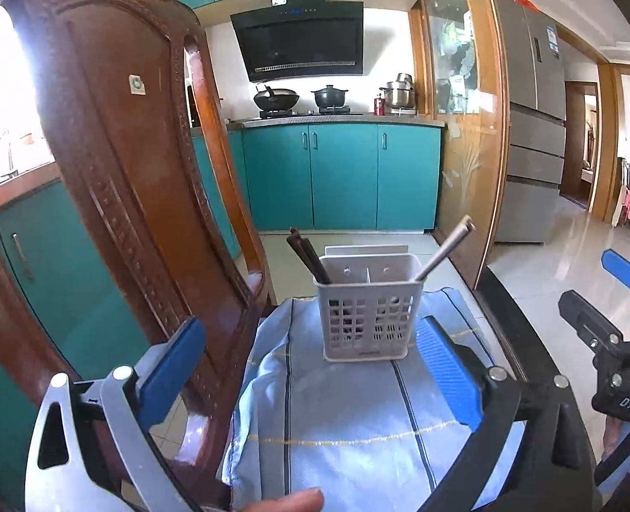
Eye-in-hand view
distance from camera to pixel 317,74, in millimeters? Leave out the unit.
1597
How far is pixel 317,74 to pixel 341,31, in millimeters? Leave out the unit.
398
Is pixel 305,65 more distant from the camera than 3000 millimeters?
No
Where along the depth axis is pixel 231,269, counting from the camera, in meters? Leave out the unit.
0.326
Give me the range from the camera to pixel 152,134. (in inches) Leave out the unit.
7.6
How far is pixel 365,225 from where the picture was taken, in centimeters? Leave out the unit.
170.6
